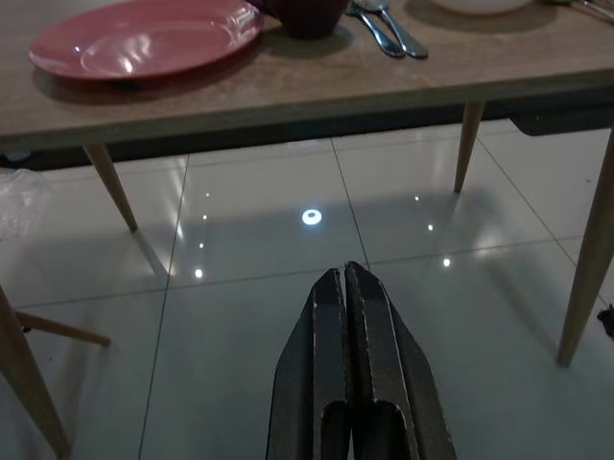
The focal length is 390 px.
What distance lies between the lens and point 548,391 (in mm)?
839

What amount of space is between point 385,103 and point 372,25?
0.137m

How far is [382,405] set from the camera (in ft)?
0.217

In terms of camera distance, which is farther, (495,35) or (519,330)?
(519,330)

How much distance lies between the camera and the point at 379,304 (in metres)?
0.080

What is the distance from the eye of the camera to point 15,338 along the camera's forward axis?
0.550m

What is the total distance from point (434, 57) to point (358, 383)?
0.342 m

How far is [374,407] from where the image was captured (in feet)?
0.221

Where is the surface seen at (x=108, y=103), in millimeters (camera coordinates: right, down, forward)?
(-167, -105, 325)

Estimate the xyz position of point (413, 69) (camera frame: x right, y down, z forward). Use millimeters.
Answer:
(87, -136, 330)

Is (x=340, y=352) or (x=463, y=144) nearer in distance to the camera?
(x=340, y=352)

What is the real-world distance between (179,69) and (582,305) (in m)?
0.822

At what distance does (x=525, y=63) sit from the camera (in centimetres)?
32.6

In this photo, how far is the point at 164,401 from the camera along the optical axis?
86.0cm

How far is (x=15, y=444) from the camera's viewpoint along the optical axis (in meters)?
0.845

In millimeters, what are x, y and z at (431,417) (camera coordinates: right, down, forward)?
(20, 30, 64)

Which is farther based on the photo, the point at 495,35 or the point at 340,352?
the point at 495,35

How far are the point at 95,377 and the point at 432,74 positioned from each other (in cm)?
95.5

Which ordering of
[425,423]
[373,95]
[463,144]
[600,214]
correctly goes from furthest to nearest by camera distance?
[463,144]
[600,214]
[373,95]
[425,423]

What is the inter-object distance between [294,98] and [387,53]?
107 mm

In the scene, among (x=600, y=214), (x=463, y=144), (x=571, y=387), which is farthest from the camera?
(x=463, y=144)

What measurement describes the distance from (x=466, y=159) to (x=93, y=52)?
106.2 cm

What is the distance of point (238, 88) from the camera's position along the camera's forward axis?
1.082 ft
